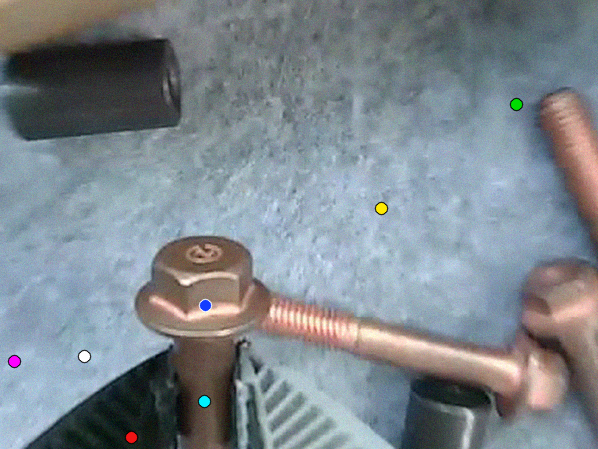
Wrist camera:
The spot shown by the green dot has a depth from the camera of 15 centimeters.
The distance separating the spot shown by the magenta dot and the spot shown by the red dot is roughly 8 centimeters.
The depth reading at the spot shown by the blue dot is 11 centimeters.
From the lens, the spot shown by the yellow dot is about 16 centimeters away.
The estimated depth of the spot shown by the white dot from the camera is 16 centimeters.
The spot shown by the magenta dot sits 17 centimeters from the camera.
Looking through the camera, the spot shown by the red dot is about 10 centimeters away.
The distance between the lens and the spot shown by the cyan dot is 12 centimeters.
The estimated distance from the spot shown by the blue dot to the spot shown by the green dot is 8 centimeters.
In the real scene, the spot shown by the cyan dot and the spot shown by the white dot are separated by 6 centimeters, point to point.
